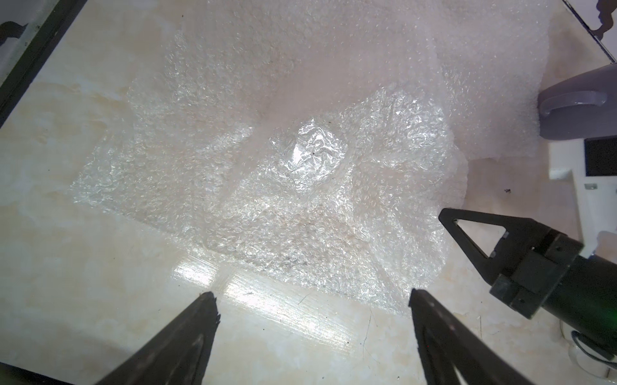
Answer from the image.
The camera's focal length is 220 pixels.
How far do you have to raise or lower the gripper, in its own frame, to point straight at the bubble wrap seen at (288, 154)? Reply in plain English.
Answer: The gripper's vertical error to the bubble wrap seen at (288, 154), expressed in its own frame, is 9 mm up.
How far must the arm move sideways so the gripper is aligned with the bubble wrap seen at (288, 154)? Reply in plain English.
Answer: In the left-right direction, the bubble wrap seen at (288, 154) is displaced from the claw by 24 mm to the left.
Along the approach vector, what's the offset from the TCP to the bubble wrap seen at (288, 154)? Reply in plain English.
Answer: The axial distance from the jaws to the bubble wrap seen at (288, 154) is 168 mm.
